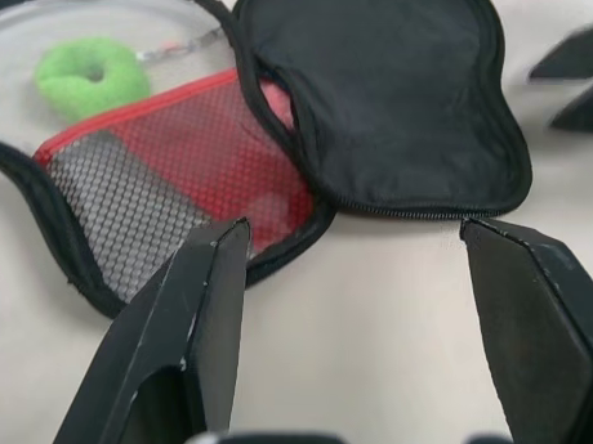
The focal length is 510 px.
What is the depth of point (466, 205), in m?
0.230
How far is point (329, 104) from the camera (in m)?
0.273
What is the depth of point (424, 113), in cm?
27.1
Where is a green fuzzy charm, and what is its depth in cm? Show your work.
Position in the image: (88, 77)
Opposite edges: (40, 92), (136, 59)
Size in the image = √((136 - 40)² + (92 - 59)²) = 102 px
Real size ≈ 5.5 cm
Distance = focal length × real size / size in the image = 510 × 5.5 / 102 = 27.5 cm
